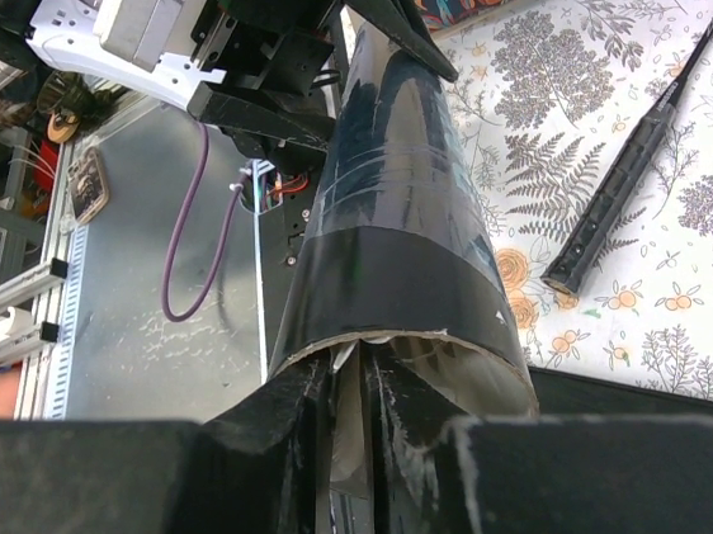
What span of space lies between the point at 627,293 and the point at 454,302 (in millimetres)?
324

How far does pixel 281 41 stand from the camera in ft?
0.930

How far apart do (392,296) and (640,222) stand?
0.358 metres

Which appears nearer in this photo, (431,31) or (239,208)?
(431,31)

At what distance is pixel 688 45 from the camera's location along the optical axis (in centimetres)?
42.9

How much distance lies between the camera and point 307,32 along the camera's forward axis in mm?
296

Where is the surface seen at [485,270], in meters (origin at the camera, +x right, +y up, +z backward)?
(0.036, -0.001, -0.139)

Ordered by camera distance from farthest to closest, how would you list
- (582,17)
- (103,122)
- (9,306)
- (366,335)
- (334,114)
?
(103,122) → (9,306) → (334,114) → (582,17) → (366,335)

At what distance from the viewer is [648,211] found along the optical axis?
39.8cm

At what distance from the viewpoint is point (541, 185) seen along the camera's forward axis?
1.475 feet

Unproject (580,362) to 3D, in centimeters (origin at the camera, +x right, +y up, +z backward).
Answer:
(17.3, -7.4, -38.4)

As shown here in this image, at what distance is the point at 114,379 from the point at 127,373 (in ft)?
0.079

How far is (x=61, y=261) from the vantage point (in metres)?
0.781

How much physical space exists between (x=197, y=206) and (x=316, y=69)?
40.1 cm

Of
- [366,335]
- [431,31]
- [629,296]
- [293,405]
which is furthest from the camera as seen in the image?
[431,31]

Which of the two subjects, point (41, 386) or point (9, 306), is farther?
point (9, 306)

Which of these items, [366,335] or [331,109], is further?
[331,109]

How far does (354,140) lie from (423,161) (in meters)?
0.035

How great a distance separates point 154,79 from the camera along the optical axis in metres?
0.480

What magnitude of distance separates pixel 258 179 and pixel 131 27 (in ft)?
1.425

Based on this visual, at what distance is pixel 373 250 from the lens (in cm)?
13.3

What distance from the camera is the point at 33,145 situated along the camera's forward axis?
243.6 centimetres

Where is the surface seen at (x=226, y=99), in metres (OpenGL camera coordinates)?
(-0.070, 0.090, -0.265)
